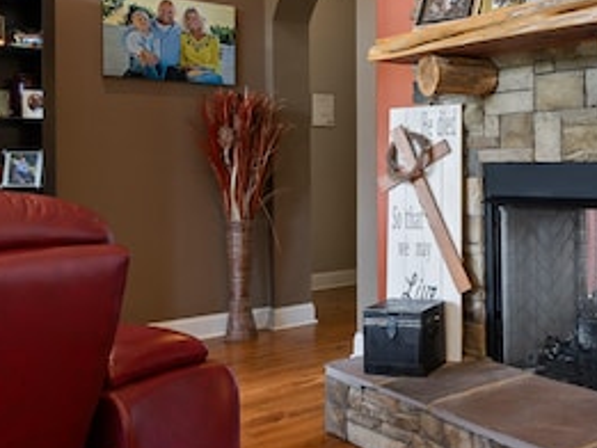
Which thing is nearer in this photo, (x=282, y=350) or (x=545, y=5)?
(x=545, y=5)

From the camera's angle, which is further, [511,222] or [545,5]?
[511,222]

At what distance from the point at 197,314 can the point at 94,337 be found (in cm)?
326

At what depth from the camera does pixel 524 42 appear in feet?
7.15

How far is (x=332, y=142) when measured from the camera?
5965 mm

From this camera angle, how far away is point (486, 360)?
2.64 m

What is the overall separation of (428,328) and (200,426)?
3.70 ft

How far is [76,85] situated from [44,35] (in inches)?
15.0

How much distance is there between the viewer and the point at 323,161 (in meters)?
5.88

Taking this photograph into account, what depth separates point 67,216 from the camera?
53.0 inches

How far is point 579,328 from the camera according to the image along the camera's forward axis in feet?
8.22

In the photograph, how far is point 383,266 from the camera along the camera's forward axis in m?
3.70

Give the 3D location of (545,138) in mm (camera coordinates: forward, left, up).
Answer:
(2335, -837, 289)

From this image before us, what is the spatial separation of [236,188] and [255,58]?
876 millimetres

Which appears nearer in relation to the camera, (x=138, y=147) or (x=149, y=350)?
(x=149, y=350)

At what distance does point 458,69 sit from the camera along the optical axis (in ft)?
8.17

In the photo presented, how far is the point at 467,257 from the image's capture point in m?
2.72

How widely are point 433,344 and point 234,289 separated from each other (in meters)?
2.01

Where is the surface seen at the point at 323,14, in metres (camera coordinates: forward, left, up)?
(5.65, -0.21, 1.65)

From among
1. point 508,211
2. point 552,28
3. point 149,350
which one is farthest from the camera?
point 508,211

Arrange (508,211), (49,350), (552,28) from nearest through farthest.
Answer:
(49,350) < (552,28) < (508,211)

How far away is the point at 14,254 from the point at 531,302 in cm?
192

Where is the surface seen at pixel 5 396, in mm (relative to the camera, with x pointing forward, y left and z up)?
(1272, 431, -259)
